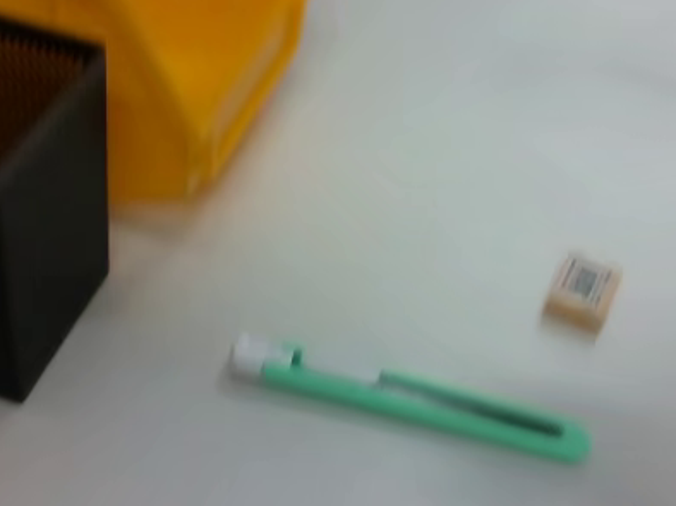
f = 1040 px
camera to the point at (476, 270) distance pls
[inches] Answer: 17.1
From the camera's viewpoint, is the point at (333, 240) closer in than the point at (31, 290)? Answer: no
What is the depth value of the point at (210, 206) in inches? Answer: 17.3
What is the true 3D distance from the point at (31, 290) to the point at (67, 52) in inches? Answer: 3.0
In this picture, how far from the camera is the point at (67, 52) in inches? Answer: 13.0
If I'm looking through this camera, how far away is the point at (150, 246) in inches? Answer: 16.4
